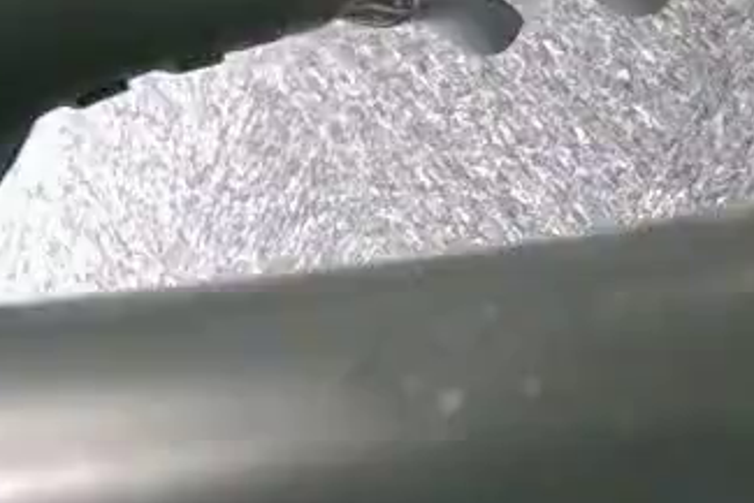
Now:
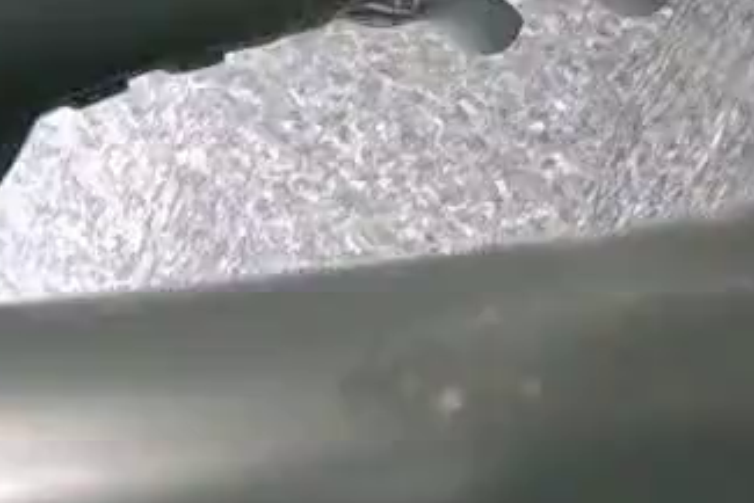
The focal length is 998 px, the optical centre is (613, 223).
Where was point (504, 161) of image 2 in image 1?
[584, 107]
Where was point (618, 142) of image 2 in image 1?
[702, 101]
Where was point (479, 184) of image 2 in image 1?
[556, 128]
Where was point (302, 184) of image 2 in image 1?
[377, 111]
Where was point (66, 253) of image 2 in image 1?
[140, 157]
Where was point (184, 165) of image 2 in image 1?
[261, 81]
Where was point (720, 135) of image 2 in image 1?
out of view
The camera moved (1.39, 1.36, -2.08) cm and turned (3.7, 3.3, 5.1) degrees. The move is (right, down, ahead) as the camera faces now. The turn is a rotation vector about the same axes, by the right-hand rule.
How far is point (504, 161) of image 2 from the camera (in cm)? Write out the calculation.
Match in image 1: (584, 107)
Lens distortion: small
Without the rotation = (584, 107) rotated by (-3.7, -3.3, -5.1) degrees = (519, 177)
Disparity in y = 177 - 161 = 16 px
Pixels from centre = 177 - 223 = -46 px
Depth = (focal length × move down - pixels from centre × move ahead) / disparity = (998 × 1.36 - (-46) × (-2.08)) / 16 = (1357.28 - 95.68) / 16 = 1261.6 / 16 = 78.8 cm
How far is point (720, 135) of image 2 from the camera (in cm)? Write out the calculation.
Match in image 1: out of view, so can't triangulate
Estimated depth ≈ 68.2 cm
